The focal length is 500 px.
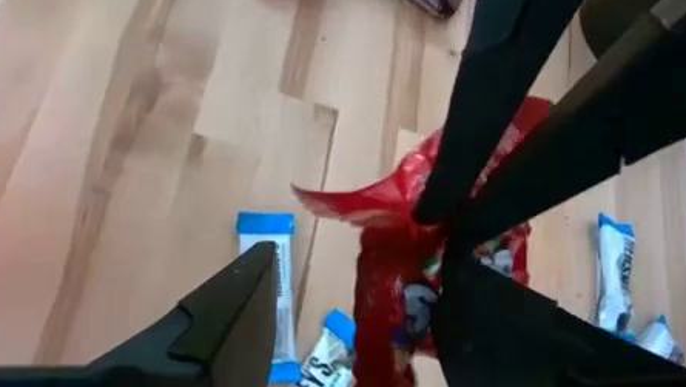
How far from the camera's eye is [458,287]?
8.9cm

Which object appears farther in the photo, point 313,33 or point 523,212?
point 313,33

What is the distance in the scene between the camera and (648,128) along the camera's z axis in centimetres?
7.4

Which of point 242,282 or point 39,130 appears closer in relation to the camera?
point 242,282

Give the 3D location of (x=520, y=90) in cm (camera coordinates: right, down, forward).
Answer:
(2.7, -1.6, 7.7)

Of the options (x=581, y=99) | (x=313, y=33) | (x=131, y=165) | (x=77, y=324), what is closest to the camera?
(x=581, y=99)

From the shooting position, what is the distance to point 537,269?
0.350 meters

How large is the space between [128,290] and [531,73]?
0.813 ft

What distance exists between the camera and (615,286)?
34.8cm

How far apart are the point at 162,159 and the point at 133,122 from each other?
2.9cm

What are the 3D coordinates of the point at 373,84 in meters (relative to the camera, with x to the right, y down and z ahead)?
(0.021, -0.077, 0.350)

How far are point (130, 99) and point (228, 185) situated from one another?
80mm

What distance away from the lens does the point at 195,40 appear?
316 millimetres

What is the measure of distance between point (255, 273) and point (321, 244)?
219 mm

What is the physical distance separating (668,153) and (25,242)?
0.466m

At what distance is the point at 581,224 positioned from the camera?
1.219 ft

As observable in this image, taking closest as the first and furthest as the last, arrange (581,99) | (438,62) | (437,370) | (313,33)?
(581,99)
(437,370)
(313,33)
(438,62)

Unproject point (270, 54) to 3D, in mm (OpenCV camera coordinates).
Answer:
(-49, -93, 331)

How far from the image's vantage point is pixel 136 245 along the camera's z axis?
271mm

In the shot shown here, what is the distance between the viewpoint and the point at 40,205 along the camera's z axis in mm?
261

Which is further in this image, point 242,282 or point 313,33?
point 313,33

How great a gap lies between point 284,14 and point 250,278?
294 mm

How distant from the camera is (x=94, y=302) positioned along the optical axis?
25.7cm
